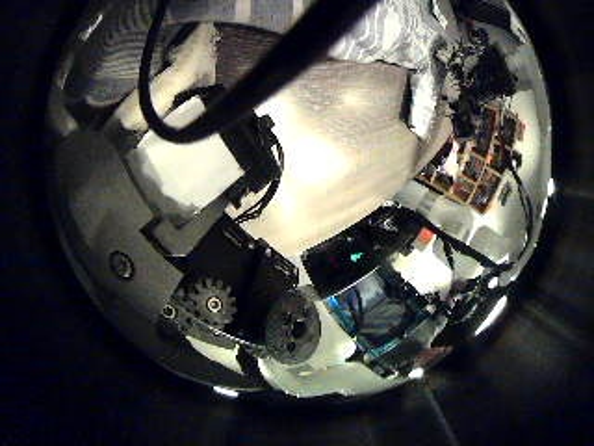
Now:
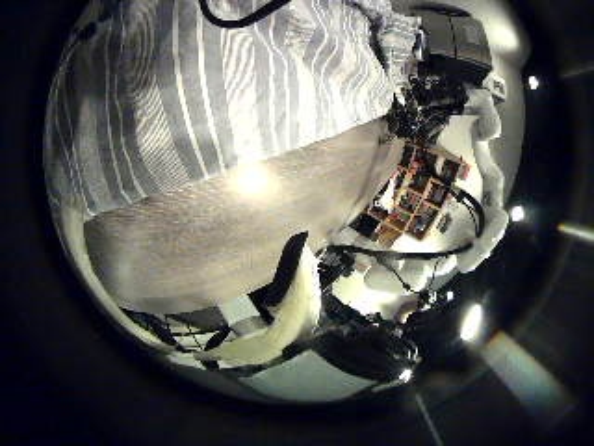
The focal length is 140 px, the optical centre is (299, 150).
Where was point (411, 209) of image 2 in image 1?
[474, 177]
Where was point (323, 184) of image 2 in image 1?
[384, 91]
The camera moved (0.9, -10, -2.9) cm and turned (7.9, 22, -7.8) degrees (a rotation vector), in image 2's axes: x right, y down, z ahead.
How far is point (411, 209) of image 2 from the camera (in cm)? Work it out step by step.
In image 1: (474, 177)
Lens distortion: too large to triangulate
Depth by eye ≈ 185.2 cm
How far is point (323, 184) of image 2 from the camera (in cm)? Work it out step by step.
In image 1: (384, 91)
Lens distortion: too large to triangulate
Depth by eye ≈ 23.1 cm
